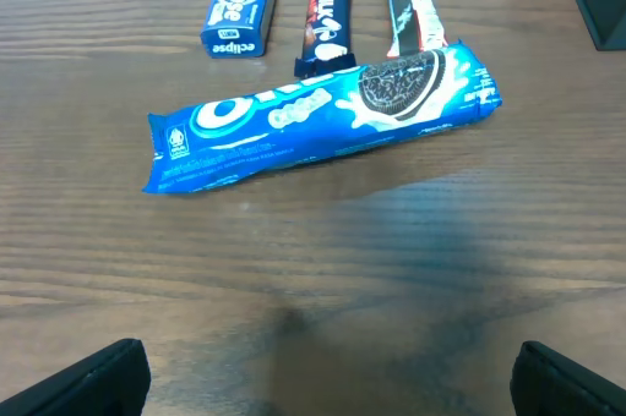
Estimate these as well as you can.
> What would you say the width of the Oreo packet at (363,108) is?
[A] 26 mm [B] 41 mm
B
